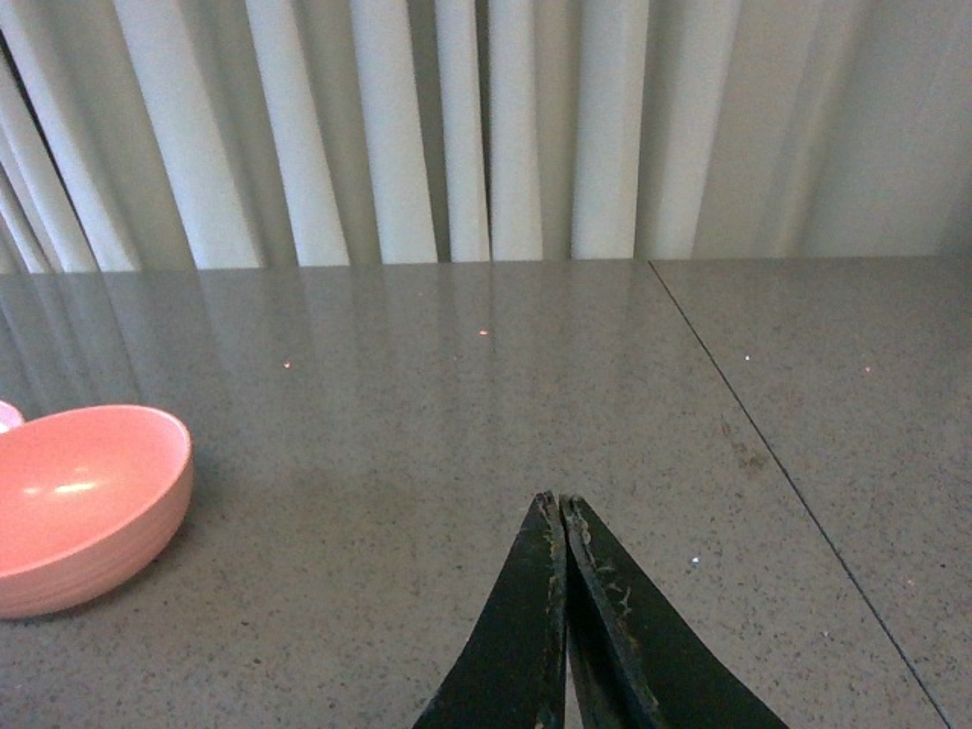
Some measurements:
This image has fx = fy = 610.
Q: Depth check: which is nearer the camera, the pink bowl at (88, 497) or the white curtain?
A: The pink bowl.
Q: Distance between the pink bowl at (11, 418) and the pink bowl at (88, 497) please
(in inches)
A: 4.4 inches.
